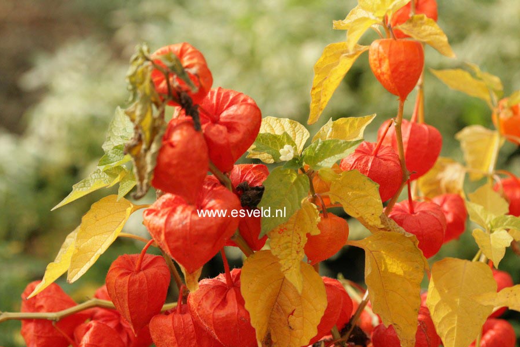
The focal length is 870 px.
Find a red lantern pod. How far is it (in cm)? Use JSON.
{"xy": [194, 224], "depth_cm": 44.0}
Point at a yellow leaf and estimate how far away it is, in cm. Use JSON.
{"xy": [395, 284], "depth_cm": 50.0}
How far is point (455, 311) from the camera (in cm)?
50.5
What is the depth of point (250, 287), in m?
0.475
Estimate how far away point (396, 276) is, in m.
0.499
